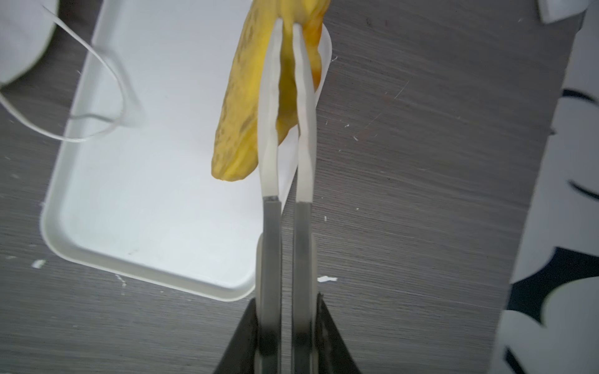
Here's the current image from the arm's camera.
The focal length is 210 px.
> Range to point x=103, y=197?
approximately 0.218 meters
> Hey, which is nearer the camera, point x=171, y=25 or point x=439, y=256?
point x=171, y=25
> Determine whether point x=372, y=18 is located at a distance greater than 0.2 meters from the camera.
yes
> Is point x=216, y=59 further back in the scene than point x=491, y=343?
no
> Between point x=103, y=197 and point x=439, y=256, how far is it?
approximately 0.410 meters
> Measure point x=372, y=18 to point x=218, y=217, straight line.
approximately 0.281 meters
> what is distance of point x=218, y=217 to the camera
approximately 0.235 meters
> Kindly provide the distance between point x=171, y=25 and point x=491, y=343.
approximately 0.563 meters
